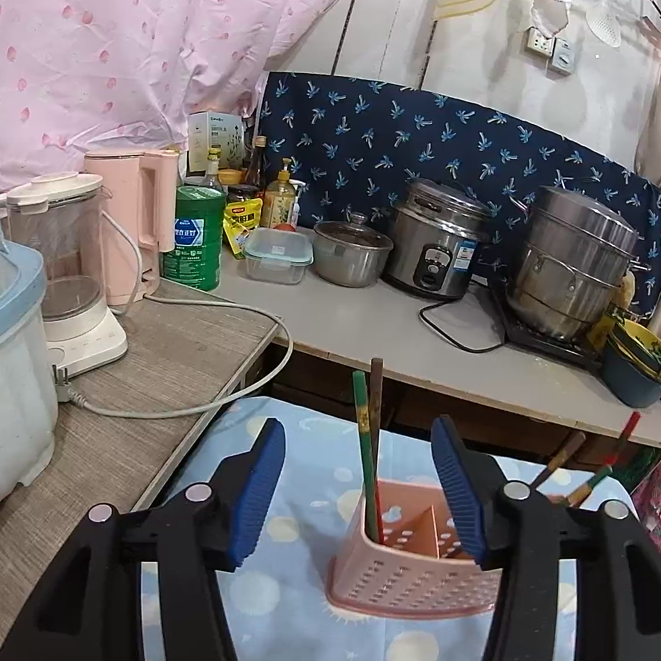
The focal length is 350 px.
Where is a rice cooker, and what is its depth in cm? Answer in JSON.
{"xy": [436, 234], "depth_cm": 75.3}
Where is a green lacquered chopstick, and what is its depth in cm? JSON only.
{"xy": [360, 387], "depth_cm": 20.7}
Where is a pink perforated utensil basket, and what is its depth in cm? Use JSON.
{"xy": [420, 574], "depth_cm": 20.5}
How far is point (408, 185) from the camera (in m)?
0.783
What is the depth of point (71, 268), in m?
0.345
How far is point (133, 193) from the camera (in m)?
0.406
